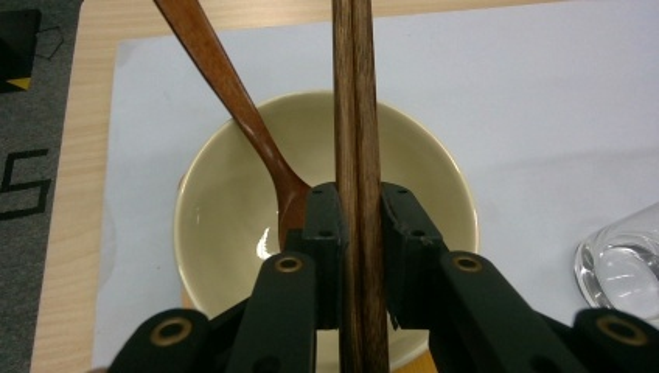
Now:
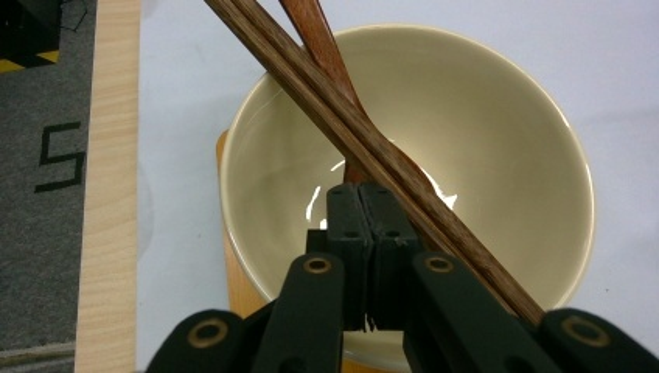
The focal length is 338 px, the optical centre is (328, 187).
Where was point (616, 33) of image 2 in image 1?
[528, 92]
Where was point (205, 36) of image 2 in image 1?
[174, 84]
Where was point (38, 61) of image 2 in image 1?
[7, 87]
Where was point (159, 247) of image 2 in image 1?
[119, 279]
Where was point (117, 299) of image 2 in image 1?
[75, 329]
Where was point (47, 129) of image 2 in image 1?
[12, 156]
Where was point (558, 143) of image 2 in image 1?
[455, 191]
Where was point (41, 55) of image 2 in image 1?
[11, 81]
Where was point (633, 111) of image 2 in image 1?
[541, 158]
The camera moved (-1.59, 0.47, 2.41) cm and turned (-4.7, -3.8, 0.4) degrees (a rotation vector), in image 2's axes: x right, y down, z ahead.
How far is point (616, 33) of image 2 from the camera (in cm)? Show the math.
Match in image 1: (528, 92)
Lens distortion: small
With the camera's turn undone = (528, 92) rotated by (4.7, 3.8, -0.4) degrees = (565, 55)
Parallax in x = 565 - 616 = -51 px
Pixels from centre = 565 - 328 = 237 px
Depth = (focal length * move right - pixels from centre * move ahead) / parallax = (338 * (-1.59) - 237 * 2.41) / (-51) = (-537.42 - 571.17) / (-51) = -1108.59 / (-51) = 21.7 cm
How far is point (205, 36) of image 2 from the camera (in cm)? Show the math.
Match in image 1: (174, 84)
Lens distortion: small
With the camera's turn undone = (174, 84) rotated by (4.7, 3.8, -0.4) degrees = (196, 57)
Parallax in y = 57 - 36 = 21 px
Pixels from centre = 57 - 187 = -130 px
Depth = (focal length * move down - pixels from centre * move ahead) / parallax = (338 * 0.47 - (-130) * 2.41) / 21 = (158.86 - (-313.3)) / 21 = 472.16 / 21 = 22.5 cm
